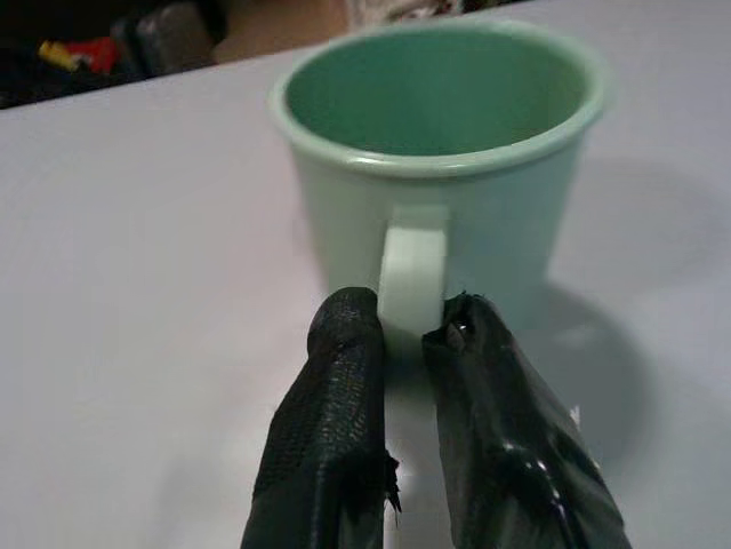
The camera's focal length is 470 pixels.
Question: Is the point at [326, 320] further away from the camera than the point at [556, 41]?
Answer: No

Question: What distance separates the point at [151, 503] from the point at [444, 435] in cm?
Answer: 11.1

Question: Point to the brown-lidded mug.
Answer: No brown-lidded mug visible

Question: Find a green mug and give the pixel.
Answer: [441, 172]

